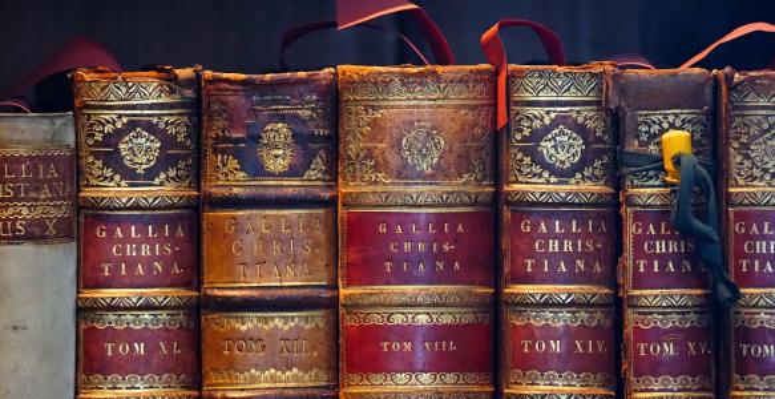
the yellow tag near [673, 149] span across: 1.5 cm
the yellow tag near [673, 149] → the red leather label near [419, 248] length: 14.4 cm
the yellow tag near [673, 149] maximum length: 2.8 cm
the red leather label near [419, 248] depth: 79.7 cm
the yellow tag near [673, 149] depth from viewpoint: 78.2 cm
